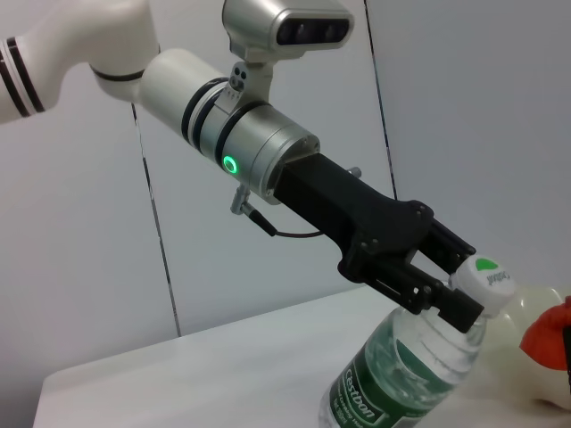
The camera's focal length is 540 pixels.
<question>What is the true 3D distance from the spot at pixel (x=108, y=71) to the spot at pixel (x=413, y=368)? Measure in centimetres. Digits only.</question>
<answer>32.3</answer>
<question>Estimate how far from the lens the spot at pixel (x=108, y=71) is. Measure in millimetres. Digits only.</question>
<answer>435</answer>
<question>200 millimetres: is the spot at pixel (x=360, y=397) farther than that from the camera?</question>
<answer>Yes</answer>
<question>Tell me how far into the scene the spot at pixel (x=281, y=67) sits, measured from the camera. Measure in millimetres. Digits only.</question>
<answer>875</answer>
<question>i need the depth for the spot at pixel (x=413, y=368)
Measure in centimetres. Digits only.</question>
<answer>36.5</answer>
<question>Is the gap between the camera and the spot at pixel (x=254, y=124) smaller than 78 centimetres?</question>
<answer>Yes</answer>
